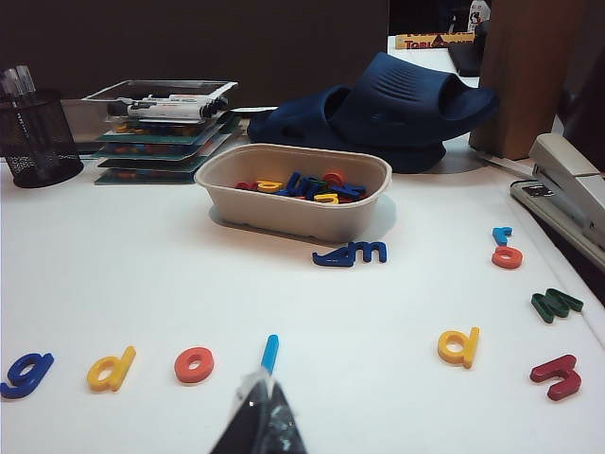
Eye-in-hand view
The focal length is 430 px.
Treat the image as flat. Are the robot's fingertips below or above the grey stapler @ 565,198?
below
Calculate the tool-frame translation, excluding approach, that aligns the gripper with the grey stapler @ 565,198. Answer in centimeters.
right 23.2, down 9.8
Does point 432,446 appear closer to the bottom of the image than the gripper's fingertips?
yes
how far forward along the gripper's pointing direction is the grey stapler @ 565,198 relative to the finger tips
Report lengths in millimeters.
283
